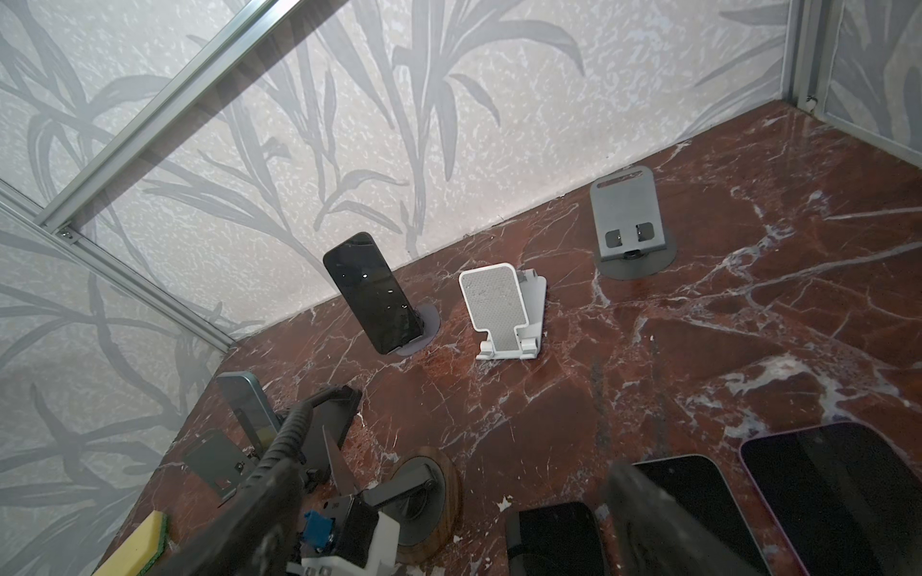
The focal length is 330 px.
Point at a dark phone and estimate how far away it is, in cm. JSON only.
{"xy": [357, 267], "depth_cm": 40.8}
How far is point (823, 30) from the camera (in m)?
0.38
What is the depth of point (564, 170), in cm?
53.2
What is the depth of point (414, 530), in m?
0.29
